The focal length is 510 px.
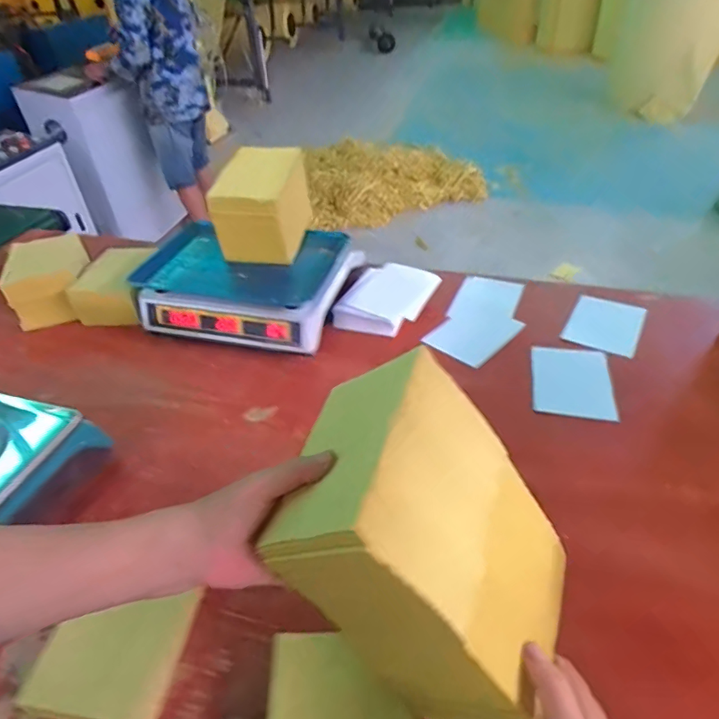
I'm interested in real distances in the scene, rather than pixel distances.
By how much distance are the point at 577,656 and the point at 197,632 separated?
35.8 centimetres

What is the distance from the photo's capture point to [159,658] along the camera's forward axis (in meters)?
0.492

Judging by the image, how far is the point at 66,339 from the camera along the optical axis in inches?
35.80

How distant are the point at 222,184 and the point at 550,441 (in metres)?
0.618

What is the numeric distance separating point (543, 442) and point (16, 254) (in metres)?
1.005

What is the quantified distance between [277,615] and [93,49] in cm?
239.1

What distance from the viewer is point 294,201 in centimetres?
83.2

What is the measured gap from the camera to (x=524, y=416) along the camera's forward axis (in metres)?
0.693

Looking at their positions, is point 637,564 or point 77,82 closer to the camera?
point 637,564

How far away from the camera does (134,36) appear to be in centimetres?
206.6

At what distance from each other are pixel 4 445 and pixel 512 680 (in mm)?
582

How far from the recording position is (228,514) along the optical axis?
1.196 ft

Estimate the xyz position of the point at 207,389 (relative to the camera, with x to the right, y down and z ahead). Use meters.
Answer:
(-0.239, 0.047, 0.801)

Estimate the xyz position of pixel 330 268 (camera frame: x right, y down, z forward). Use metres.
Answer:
(-0.047, -0.148, 0.826)

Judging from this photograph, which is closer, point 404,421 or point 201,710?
point 404,421

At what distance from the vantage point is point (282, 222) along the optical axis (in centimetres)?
84.1

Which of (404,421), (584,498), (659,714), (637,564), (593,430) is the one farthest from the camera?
(593,430)

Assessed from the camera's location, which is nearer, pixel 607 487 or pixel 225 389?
pixel 607 487

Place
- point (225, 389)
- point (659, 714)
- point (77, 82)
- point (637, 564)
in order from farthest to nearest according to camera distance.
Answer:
point (77, 82) → point (225, 389) → point (637, 564) → point (659, 714)

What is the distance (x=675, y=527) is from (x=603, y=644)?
16.8 centimetres

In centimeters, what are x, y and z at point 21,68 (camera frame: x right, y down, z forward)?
(-146.4, -125.9, 221.3)

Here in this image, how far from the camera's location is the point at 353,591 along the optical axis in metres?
0.343

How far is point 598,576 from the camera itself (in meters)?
0.504
